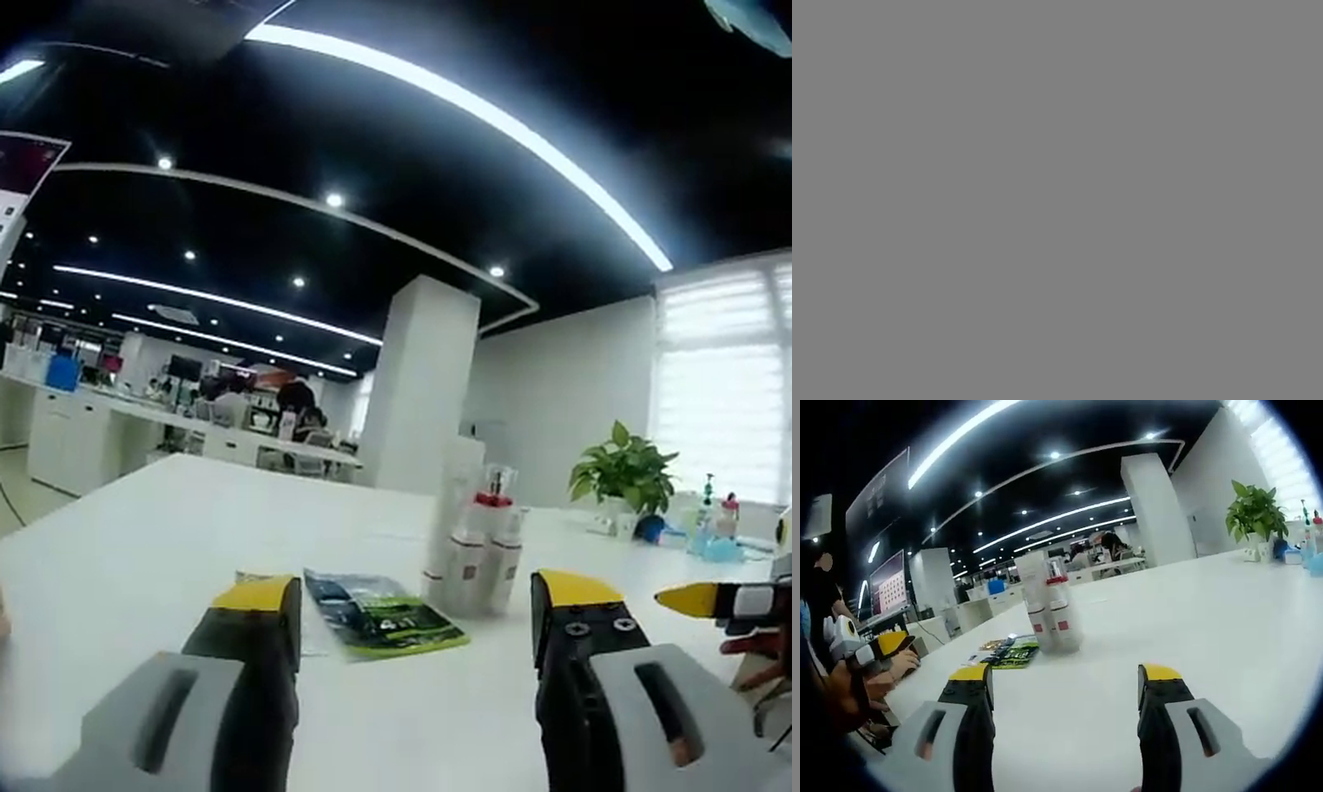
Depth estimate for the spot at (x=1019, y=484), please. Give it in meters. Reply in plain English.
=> The spot at (x=1019, y=484) sits about 2.94 metres away.
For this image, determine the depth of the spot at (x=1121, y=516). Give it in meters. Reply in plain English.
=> Depth: 4.51 metres.
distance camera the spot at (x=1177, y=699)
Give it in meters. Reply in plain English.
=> Looks like 0.06 metres.
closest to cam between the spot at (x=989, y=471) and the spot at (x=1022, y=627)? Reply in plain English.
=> The spot at (x=1022, y=627), I think.
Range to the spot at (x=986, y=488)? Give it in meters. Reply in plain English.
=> Roughly 2.64 metres from the viewpoint.
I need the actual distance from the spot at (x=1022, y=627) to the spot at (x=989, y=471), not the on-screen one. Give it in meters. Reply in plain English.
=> Estimated: 2.99 metres.
